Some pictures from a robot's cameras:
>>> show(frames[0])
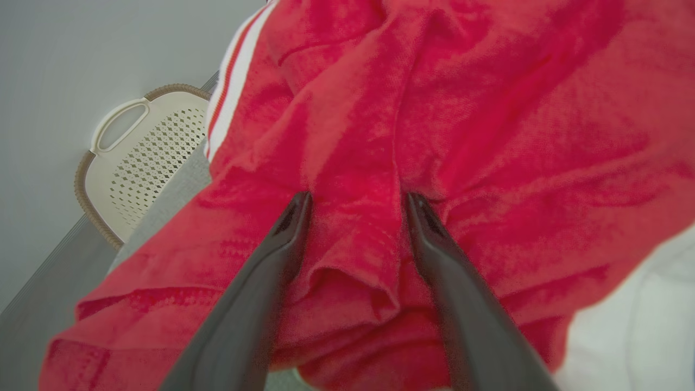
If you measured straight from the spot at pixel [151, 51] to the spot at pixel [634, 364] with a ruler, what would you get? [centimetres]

61.2 cm

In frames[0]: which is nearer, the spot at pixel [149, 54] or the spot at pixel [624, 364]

the spot at pixel [624, 364]

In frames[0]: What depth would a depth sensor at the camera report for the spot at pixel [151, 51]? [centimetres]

42.8 cm

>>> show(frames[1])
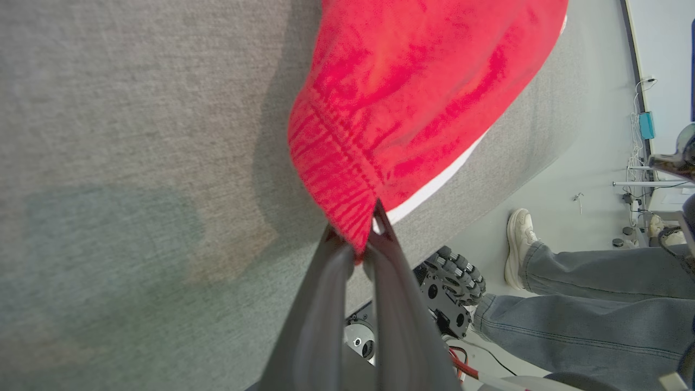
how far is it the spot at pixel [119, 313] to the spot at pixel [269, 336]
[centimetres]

5.9 cm

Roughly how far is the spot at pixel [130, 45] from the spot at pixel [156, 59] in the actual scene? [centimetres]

0.8 cm

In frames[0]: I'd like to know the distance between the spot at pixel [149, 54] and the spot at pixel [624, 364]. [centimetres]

61.0 cm

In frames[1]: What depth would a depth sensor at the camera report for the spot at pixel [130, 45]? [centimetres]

7.9 cm

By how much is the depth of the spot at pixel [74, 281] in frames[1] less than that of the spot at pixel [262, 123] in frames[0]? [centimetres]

3.6 cm

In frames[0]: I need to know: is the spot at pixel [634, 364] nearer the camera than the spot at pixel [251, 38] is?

yep

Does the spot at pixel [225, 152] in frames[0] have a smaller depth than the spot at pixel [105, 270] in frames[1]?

nope

